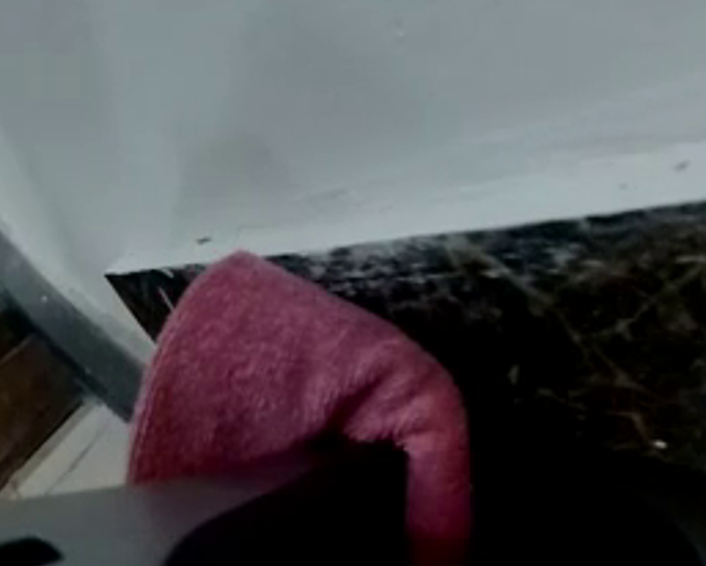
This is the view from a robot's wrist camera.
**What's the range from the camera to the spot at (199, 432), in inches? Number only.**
4.4

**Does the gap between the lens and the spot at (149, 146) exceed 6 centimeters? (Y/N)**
Y.

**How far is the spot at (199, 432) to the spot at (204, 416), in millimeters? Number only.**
5

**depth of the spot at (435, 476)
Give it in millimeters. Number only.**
97

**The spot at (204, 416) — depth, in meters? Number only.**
0.112

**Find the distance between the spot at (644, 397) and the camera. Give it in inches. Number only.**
3.1

